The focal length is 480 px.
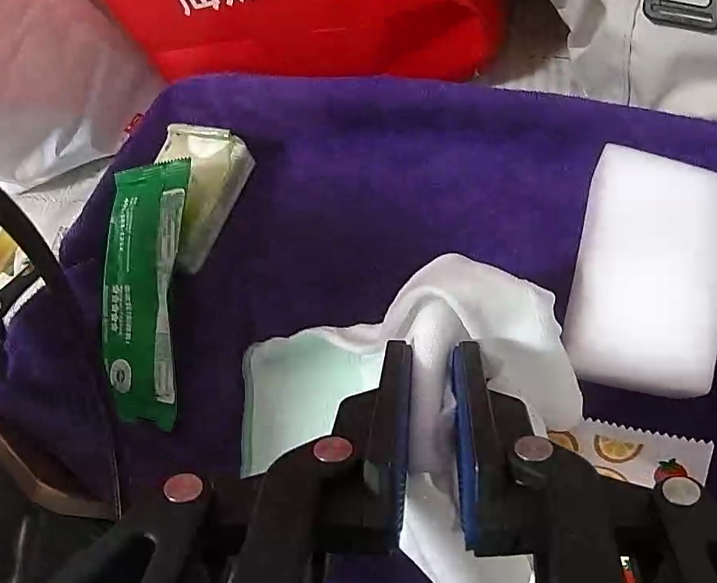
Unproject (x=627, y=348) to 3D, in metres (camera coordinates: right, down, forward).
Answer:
(0.079, 0.019, 0.126)

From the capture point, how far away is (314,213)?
22.4 centimetres

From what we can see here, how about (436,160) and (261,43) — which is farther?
(261,43)

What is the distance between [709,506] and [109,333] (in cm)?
24.5

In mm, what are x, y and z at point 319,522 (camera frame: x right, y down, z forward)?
(-7, 37, 71)

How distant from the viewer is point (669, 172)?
136 millimetres

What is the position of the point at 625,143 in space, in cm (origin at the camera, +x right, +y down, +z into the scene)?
(10.5, -5.7, 16.2)

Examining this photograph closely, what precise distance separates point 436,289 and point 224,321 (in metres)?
0.13

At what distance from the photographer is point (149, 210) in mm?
217

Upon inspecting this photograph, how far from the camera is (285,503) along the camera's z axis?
0.233ft

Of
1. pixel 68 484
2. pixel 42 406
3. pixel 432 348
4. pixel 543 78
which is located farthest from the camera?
pixel 543 78

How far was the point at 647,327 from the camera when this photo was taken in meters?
0.12

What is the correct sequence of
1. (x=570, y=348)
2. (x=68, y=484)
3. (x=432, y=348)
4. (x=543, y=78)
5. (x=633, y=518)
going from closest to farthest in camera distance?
(x=633, y=518) < (x=432, y=348) < (x=570, y=348) < (x=68, y=484) < (x=543, y=78)

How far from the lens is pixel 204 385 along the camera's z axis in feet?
0.67

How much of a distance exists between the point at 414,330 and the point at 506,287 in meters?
0.03

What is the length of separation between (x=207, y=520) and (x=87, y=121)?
1.020 feet

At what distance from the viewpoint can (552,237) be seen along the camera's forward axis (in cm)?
17.8

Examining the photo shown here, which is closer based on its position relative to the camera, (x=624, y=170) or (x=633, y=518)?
(x=633, y=518)

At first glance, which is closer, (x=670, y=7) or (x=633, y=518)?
(x=633, y=518)

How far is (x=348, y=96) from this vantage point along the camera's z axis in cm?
21.3

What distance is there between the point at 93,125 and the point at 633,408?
355 mm

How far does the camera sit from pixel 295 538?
64 millimetres
